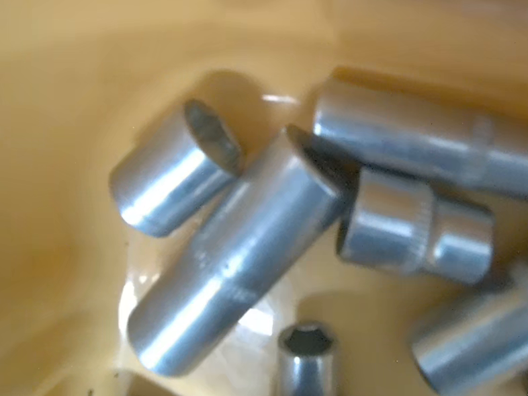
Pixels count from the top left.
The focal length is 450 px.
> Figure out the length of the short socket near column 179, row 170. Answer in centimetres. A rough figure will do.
2 cm
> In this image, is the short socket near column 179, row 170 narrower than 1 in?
yep
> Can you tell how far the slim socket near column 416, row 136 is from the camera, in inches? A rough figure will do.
3 in
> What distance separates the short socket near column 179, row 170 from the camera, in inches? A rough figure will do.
3 in
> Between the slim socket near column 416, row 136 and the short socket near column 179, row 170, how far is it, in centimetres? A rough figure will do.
4 cm
